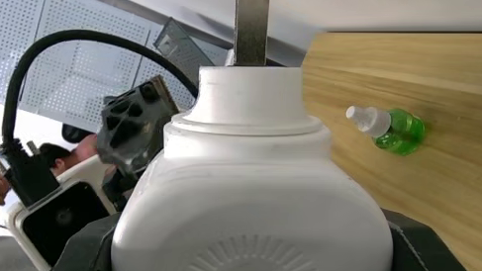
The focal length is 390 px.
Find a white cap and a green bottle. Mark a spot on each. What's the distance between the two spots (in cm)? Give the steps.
White cap: at (371, 121), depth ~ 36.0 cm
Green bottle: at (398, 131), depth ~ 36.7 cm
Gap in the image plane ~ 3.0 cm
Depth gap = 36.7 - 36.0 = 0.7 cm
Distance = sqrt(gap in the image plane**2 + depth gap**2) = sqrt(3.0**2 + 0.7**2) = 3.1 cm
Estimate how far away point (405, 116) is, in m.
0.371
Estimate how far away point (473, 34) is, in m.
0.381
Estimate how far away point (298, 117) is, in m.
0.078
